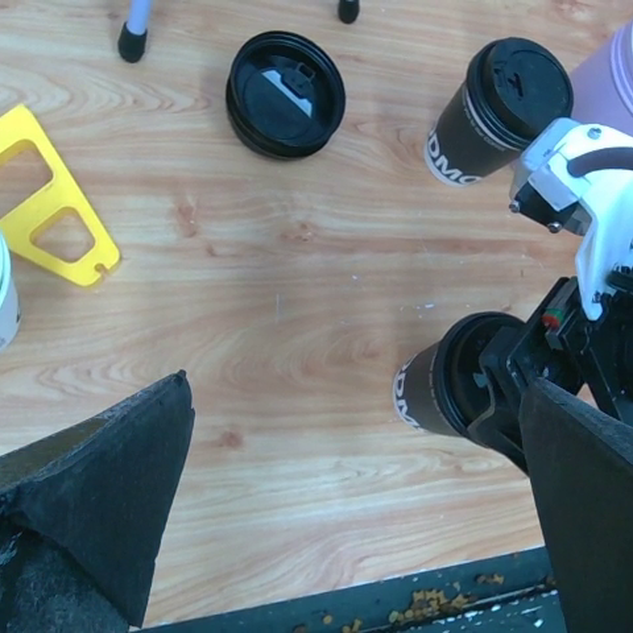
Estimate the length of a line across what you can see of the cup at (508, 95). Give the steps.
True size ≈ 13.2 cm
Edge pixels: (426, 163), (555, 58)
Apparent size = sqrt((555 - 426)^2 + (163 - 58)^2) = 166 px
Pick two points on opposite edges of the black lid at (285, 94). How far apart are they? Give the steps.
True size ≈ 9.4 cm
Edge pixels: (227, 94), (344, 94)
Apparent size = 344 - 227 = 117 px
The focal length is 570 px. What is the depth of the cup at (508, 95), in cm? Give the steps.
Depth = focal length * true size / apparent size = 570 * 13.2 / 166 = 45.3 cm
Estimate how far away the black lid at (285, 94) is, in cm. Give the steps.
Depth = focal length * true size / apparent size = 570 * 9.4 / 117 = 45.8 cm
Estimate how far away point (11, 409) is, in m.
0.37
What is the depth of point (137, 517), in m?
0.11
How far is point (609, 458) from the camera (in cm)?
9.7
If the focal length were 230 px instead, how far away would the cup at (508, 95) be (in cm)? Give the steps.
Depth = focal length * true size / apparent size = 230 * 13.2 / 166 = 18.3 cm
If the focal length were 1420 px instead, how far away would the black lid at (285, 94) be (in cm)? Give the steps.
Depth = focal length * true size / apparent size = 1420 * 9.4 / 117 = 114.1 cm
